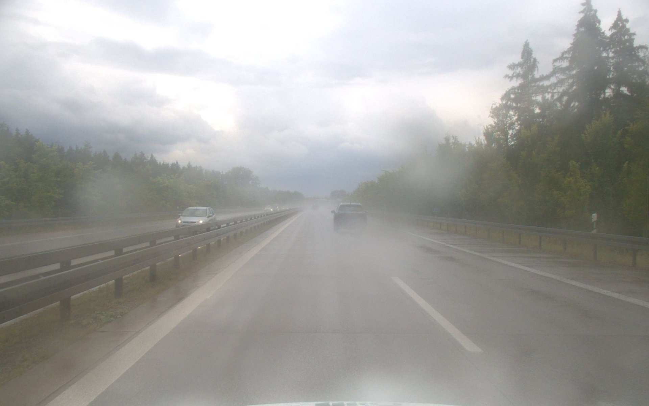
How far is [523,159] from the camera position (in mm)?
30112

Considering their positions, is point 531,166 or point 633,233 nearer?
point 633,233

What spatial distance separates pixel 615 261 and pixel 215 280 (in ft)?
39.4

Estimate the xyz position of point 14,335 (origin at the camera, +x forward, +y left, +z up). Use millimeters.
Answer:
(6681, 3866, -1588)

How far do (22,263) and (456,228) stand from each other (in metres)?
37.6

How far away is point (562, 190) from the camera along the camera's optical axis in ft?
88.1

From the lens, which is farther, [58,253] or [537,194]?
[537,194]

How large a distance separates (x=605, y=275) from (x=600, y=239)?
108 cm

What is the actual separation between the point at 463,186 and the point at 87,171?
31.2 metres

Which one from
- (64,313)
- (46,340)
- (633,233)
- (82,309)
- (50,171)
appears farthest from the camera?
(50,171)

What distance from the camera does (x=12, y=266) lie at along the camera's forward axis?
5.57 meters

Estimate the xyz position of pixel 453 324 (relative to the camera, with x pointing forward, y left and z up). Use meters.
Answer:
(6.95, -1.57, -1.52)

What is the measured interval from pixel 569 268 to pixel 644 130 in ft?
23.0

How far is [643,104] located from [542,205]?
8.69m

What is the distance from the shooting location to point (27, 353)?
5.51 m

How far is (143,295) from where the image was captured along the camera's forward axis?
8.92 metres

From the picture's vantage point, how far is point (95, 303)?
357 inches

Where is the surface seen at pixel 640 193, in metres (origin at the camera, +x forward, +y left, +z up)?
(19.98, -11.36, 0.24)

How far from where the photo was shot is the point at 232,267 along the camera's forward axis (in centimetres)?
1332

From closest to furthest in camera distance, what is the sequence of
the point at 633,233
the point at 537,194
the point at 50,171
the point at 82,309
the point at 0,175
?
the point at 82,309
the point at 633,233
the point at 537,194
the point at 0,175
the point at 50,171

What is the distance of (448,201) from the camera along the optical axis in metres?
41.5

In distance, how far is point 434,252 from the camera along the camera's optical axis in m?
41.6

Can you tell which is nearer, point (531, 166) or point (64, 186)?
point (531, 166)
